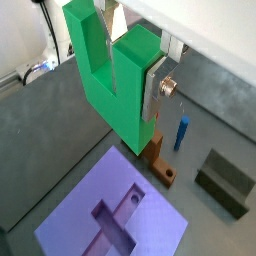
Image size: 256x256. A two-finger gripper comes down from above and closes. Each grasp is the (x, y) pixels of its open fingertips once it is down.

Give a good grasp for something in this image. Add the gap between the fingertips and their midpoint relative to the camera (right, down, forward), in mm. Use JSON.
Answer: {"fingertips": [[175, 126], [189, 133]], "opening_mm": 41, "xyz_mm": [163, 1, 446]}

